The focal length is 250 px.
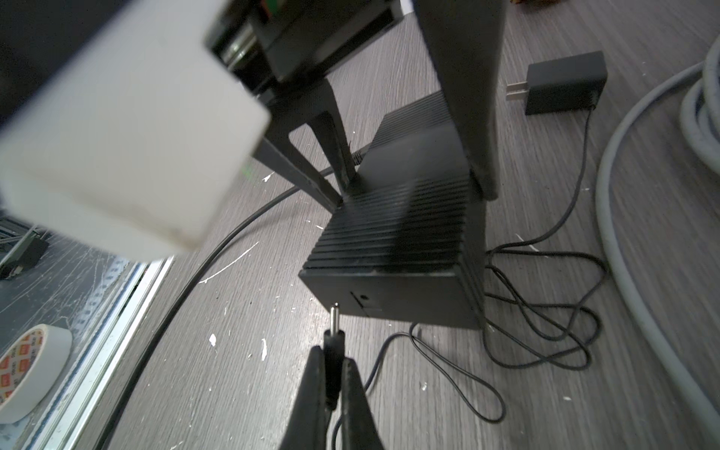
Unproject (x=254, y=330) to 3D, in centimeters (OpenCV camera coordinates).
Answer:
(-7.9, 8.5, 22.2)

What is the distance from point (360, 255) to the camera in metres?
0.09

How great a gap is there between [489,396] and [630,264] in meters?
0.11

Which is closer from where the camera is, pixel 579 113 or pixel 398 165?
pixel 398 165

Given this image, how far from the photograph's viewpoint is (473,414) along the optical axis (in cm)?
14.0

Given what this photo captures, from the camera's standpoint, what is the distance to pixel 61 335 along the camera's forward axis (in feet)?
0.97

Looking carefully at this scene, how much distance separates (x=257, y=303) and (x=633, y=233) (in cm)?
27.9

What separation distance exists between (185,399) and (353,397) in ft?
0.71

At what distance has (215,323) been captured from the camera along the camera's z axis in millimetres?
243

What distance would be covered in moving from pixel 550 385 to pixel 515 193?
123 millimetres

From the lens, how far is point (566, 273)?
157 millimetres

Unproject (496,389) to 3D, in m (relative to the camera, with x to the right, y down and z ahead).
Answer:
(0.085, 0.085, 0.141)

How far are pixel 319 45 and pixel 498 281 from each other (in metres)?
0.17

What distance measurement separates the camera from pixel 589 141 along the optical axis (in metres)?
0.20

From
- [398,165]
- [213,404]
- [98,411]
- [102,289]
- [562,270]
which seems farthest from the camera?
[102,289]

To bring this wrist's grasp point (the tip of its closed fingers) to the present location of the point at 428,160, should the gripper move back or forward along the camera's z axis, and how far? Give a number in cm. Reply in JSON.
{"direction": "forward", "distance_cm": 2.2}

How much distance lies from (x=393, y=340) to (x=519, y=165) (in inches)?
6.58

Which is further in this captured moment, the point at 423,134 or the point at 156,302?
the point at 156,302

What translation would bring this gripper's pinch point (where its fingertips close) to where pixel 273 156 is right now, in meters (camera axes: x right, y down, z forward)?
(-0.032, -0.081, 0.021)

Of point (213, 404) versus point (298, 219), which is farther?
point (298, 219)

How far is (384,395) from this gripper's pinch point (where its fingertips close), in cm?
8.6

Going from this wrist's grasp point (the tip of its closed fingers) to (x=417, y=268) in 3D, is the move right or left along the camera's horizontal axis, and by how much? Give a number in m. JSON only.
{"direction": "right", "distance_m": 0.023}

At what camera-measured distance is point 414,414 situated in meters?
0.15

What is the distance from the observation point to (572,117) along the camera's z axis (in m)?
0.21

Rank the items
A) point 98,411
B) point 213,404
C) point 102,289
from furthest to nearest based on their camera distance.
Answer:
point 102,289, point 98,411, point 213,404

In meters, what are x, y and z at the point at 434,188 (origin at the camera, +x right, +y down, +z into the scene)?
(0.035, -0.014, 0.099)

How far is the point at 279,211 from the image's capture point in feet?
0.96
